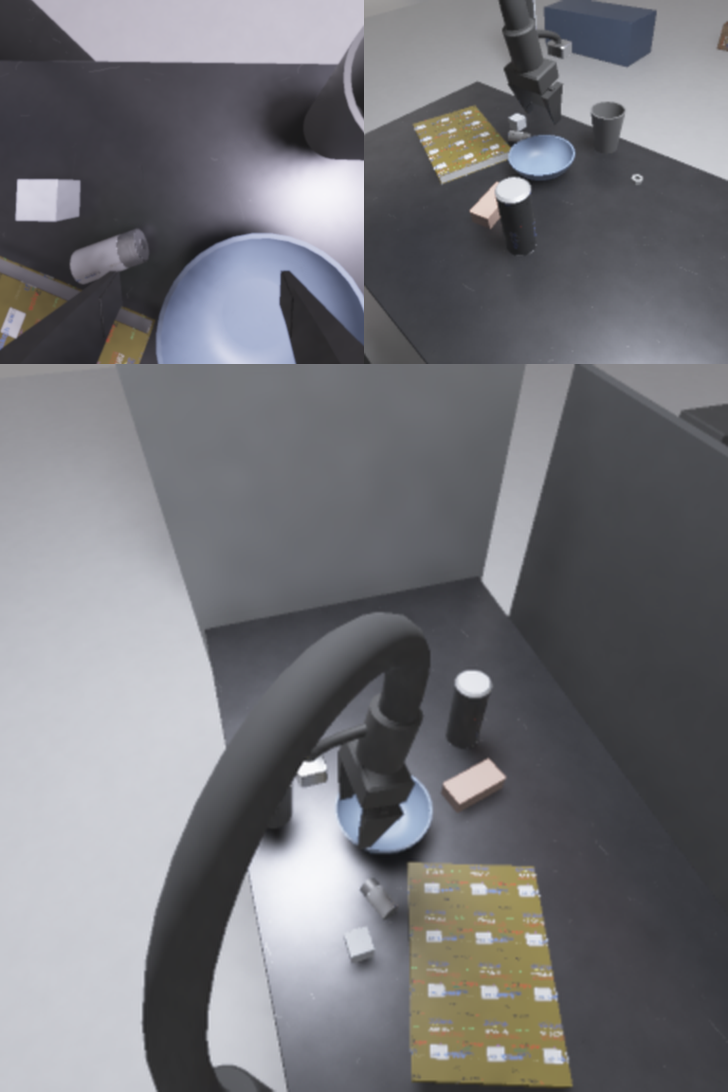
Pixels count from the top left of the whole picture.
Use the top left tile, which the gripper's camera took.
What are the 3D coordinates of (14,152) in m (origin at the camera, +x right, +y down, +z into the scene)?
(-0.140, -0.027, 0.239)

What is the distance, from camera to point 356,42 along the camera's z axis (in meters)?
0.10

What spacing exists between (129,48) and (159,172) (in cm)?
88.5

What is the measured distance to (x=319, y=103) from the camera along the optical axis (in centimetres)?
14.4

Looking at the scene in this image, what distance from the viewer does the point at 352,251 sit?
0.19m

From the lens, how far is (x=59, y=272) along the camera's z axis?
9.06 inches

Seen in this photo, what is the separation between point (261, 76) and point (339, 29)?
89.9cm

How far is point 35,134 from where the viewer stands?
236mm

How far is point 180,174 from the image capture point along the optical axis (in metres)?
0.21

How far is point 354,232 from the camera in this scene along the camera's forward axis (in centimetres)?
18.7

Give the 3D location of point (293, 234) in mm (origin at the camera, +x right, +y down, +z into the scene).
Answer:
(91, 42, 196)

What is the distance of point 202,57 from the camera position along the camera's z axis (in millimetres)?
893
